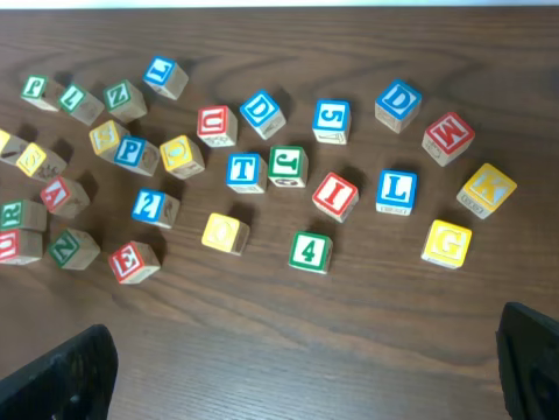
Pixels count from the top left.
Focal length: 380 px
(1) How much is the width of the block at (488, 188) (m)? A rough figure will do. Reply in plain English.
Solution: The estimated width of the block at (488, 188) is 0.04 m.
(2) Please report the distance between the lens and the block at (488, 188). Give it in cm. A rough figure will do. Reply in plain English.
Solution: From where the picture was taken, the block at (488, 188) is about 30 cm away.
